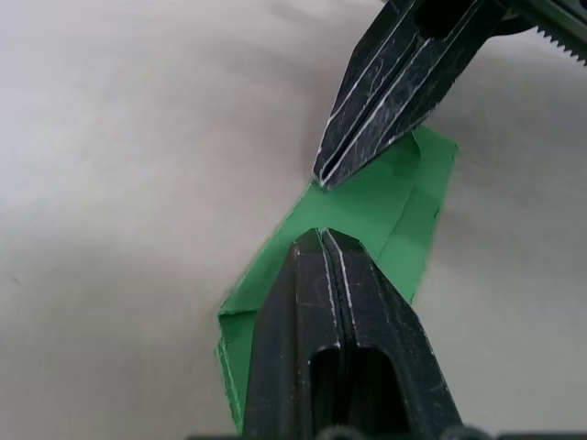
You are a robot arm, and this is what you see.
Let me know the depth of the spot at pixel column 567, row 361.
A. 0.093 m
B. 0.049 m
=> A
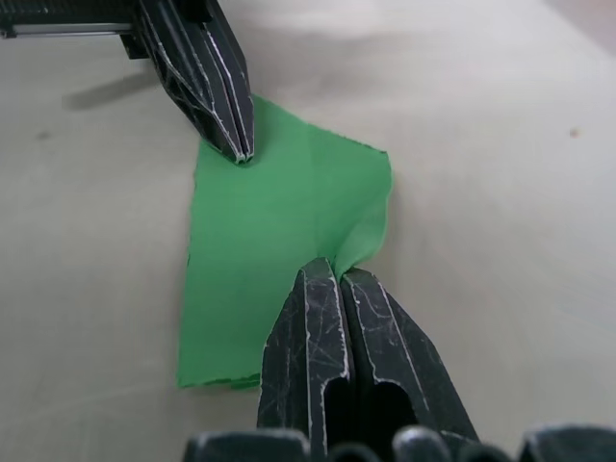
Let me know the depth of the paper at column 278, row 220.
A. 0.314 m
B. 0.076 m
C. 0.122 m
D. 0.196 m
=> C
